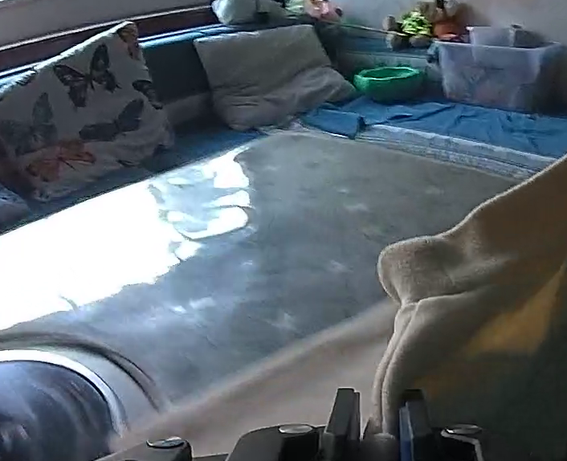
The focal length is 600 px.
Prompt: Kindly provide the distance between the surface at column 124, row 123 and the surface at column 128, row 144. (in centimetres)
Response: 7.8 centimetres

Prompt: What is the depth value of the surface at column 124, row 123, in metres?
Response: 2.051 metres

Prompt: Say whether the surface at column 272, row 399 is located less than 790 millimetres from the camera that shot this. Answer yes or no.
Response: Yes

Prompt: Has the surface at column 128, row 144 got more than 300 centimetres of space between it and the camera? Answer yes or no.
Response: No

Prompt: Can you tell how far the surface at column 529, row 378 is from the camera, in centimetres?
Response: 19.0 centimetres

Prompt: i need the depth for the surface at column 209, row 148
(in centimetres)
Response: 208.2 centimetres

